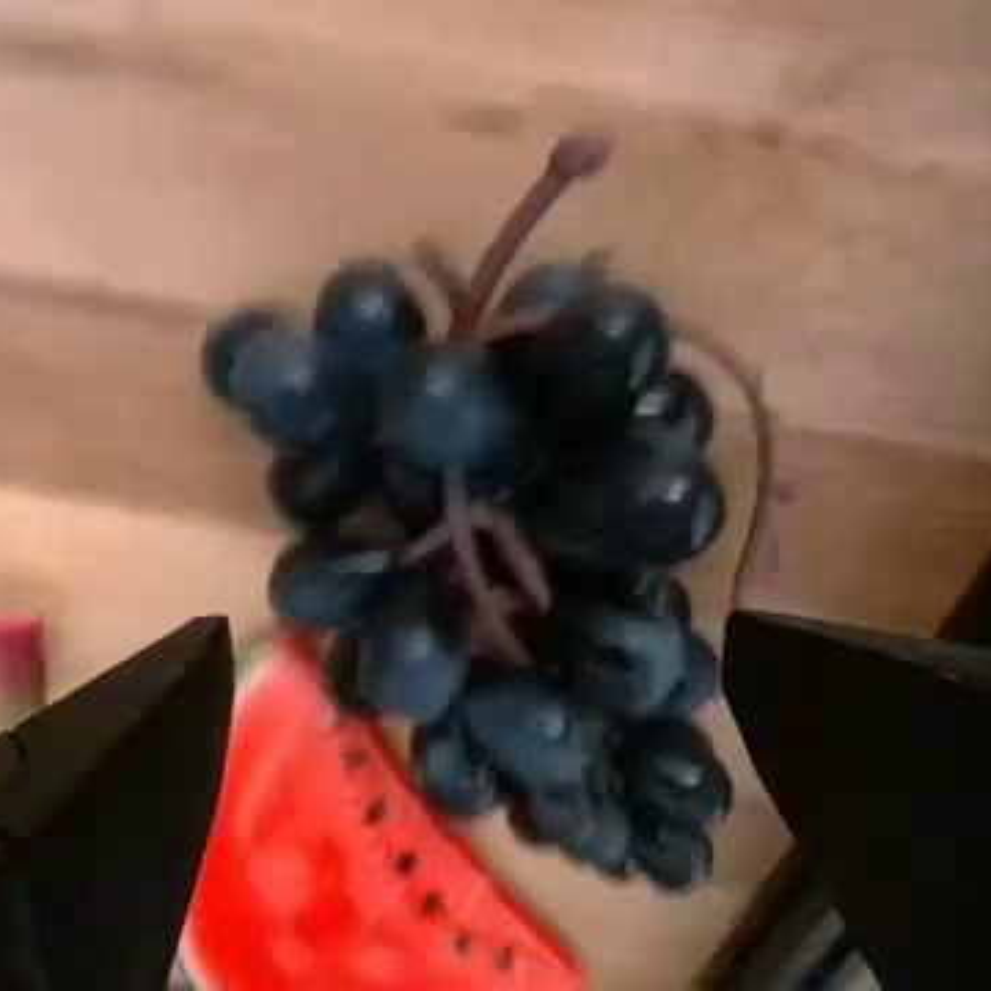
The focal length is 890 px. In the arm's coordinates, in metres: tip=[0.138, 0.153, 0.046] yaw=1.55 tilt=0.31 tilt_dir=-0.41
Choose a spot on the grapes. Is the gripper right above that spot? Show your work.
Grapes: pixel (507, 524)
Spot straight below the gripper: (494, 486)
Error right in the picture ≈ 0.002 m
Error up in the picture ≈ -0.007 m
Picture right, in the arm's axes = (cos(yaw), sin(yaw)) = (cos(1.55), sin(1.55)) = (0.021, 1.000)
Picture up, in the arm's axes = (-sin(yaw), cos(yaw)) = (-1.000, 0.021)
Move = error right * picture right + error up * picture up = 0.002 * (0.021, 1.000) + (-0.007) * (-1.000, 0.021) = (0.007, 0.002) m
Goal = tip + move = (0.138, 0.153) + (0.007, 0.002) = (0.145, 0.155) m
Length of the move = sqrt(0.007^2 + 0.002^2) = 0.007 m
Lined up (within 0.02 m)? 0.007 < 0.02, so yes
